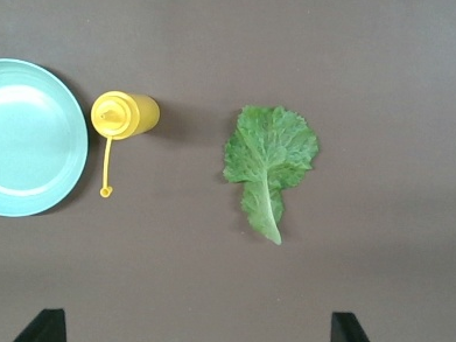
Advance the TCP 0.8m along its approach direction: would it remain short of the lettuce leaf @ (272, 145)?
No.
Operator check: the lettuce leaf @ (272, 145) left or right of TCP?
Right.
